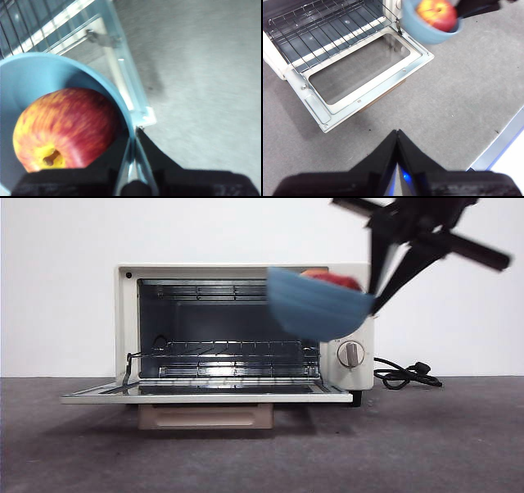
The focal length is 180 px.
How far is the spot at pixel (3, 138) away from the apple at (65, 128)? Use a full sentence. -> A string stretched from the spot at pixel (3, 138) to the apple at (65, 128) would measure 7.2 centimeters.
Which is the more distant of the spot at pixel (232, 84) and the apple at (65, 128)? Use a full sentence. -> Of the spot at pixel (232, 84) and the apple at (65, 128), the more distant from the viewpoint is the spot at pixel (232, 84).
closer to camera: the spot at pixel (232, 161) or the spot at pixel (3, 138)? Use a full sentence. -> Out of the spot at pixel (232, 161) and the spot at pixel (3, 138), closest to the camera is the spot at pixel (3, 138).
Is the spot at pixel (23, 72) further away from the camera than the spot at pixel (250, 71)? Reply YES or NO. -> NO
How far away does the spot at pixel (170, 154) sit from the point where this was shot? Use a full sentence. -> The camera depth at the spot at pixel (170, 154) is 26.8 centimeters.
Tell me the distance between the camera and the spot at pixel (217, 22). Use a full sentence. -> The camera depth at the spot at pixel (217, 22) is 21.3 centimeters.
